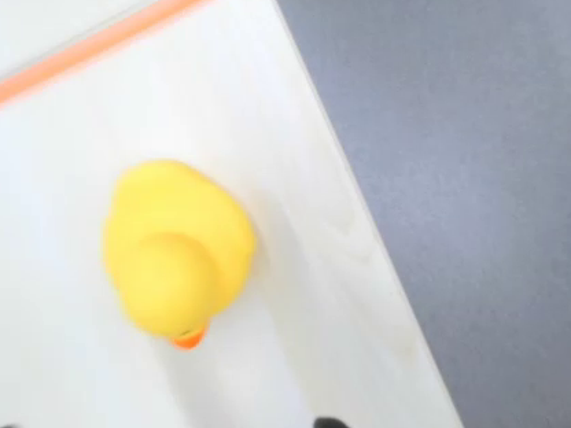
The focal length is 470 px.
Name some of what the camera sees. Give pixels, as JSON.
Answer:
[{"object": "yellow duck", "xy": [177, 250]}]

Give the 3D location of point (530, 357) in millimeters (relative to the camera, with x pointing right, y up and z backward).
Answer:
(357, -213, -728)

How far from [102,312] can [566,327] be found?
73.8cm

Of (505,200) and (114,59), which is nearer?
(114,59)

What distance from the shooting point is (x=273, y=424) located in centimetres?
18.8

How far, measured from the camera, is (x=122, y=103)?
0.220m

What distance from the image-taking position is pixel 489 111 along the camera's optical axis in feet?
2.629

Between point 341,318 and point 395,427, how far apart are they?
4.8 cm

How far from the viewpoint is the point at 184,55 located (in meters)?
0.224

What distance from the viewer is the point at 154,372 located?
0.193m

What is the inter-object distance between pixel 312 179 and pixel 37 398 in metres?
0.154

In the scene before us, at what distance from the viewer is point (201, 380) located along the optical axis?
192mm

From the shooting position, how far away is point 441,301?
0.741 meters

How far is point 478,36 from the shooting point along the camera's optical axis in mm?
829

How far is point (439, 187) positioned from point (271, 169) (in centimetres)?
61.3

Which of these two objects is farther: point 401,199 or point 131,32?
point 401,199

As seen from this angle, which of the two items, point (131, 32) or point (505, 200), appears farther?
point (505, 200)

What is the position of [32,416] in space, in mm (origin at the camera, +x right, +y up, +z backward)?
(-111, -88, -188)
